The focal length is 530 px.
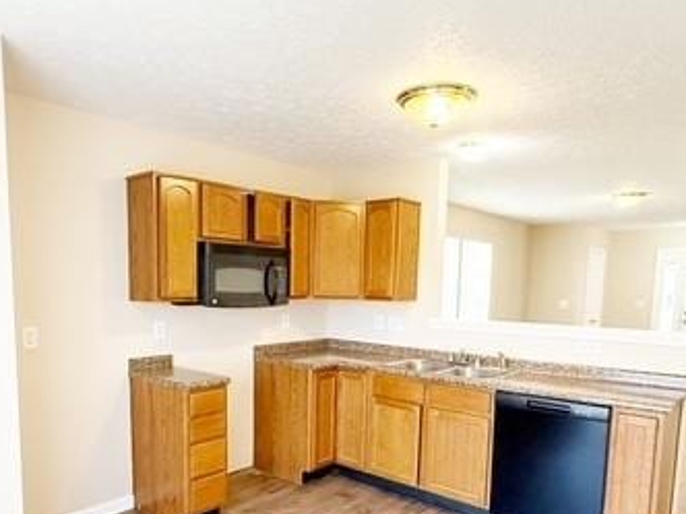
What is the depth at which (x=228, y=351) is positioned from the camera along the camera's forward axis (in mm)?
3981

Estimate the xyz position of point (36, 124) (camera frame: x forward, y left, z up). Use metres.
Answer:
(3.02, 1.73, 0.72)

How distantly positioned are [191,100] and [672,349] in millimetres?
3174

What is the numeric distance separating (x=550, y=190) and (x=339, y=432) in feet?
11.9

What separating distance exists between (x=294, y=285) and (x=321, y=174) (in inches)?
49.3

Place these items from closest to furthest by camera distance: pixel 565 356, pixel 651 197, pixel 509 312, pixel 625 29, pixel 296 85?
pixel 625 29
pixel 296 85
pixel 565 356
pixel 651 197
pixel 509 312

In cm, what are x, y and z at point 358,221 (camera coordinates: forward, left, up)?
(434, -10, 24)

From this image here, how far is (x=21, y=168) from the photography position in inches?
116

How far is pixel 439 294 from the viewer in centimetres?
435

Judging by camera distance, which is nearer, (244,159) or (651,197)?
(244,159)

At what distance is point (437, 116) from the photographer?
2936 mm

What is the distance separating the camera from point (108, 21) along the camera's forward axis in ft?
7.22

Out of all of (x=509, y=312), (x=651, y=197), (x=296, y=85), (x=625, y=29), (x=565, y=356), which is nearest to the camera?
(x=625, y=29)

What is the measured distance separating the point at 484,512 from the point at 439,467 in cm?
40

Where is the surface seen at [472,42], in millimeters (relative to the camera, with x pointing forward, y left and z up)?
(2414, -514, 851)

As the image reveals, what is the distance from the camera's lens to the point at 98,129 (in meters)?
3.30

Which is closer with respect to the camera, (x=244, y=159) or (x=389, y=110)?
(x=389, y=110)

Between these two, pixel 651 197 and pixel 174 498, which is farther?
pixel 651 197

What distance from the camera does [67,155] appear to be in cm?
315

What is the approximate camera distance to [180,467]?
9.71 feet

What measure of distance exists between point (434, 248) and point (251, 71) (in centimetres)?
223

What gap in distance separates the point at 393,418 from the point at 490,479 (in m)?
0.78

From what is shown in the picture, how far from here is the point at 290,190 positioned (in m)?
4.62
